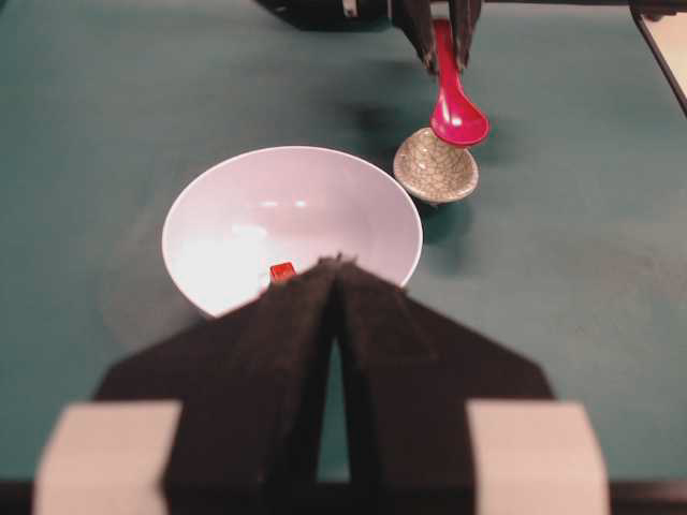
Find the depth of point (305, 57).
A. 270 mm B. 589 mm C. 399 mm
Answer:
B
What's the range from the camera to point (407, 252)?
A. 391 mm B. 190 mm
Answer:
A
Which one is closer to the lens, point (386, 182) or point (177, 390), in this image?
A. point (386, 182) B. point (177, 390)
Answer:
B
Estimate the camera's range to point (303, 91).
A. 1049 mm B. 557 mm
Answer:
B
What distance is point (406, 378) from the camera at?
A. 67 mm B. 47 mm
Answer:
A
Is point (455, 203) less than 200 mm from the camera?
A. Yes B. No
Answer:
B
